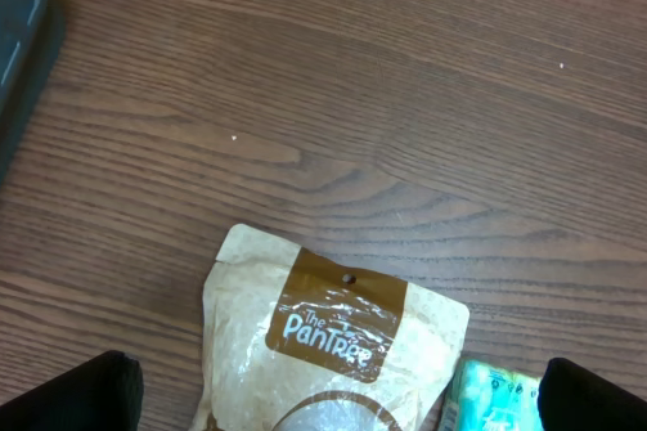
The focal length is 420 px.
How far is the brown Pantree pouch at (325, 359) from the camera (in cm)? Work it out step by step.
Actual span ≈ 14.1 cm
Endpoints: (204, 341), (450, 378)
Apparent span = √((450 - 204)² + (378 - 341)²) = 249 px
Distance = focal length × actual span / apparent span = 420 × 14.1 / 249 = 23.8 cm
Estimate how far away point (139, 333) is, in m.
0.24
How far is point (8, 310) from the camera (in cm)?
24.0
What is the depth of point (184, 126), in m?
0.27
